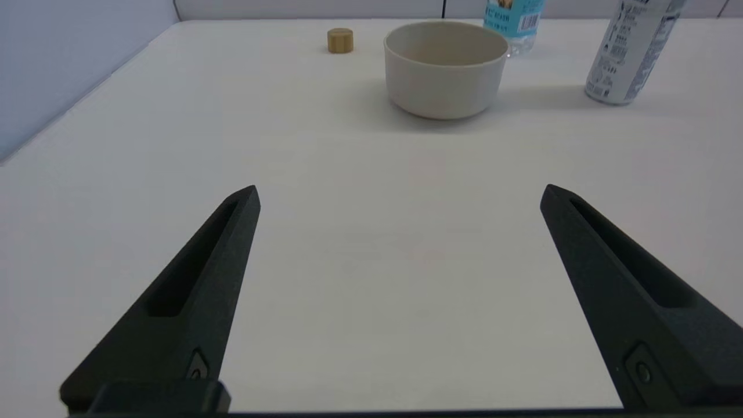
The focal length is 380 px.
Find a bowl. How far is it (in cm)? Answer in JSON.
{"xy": [444, 56], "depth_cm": 39.0}
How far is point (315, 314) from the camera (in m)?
0.218
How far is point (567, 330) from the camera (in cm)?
20.4
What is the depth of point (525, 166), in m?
0.299
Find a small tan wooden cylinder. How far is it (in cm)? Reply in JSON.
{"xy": [339, 35], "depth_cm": 45.2}
